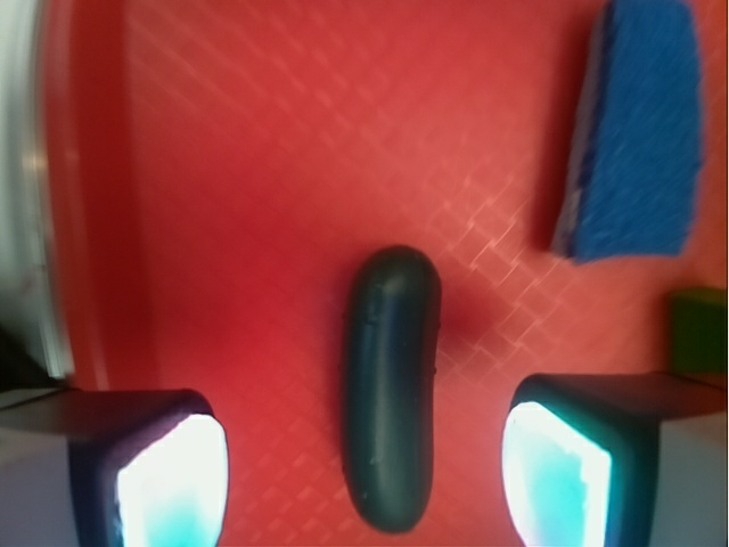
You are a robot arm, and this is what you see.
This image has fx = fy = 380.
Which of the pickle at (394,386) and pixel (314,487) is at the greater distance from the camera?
pixel (314,487)
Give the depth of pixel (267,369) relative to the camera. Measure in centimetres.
12.2 centimetres
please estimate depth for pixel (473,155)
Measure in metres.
0.113 metres
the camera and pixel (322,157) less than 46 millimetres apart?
no
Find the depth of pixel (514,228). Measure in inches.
4.6 inches
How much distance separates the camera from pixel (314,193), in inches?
4.5 inches
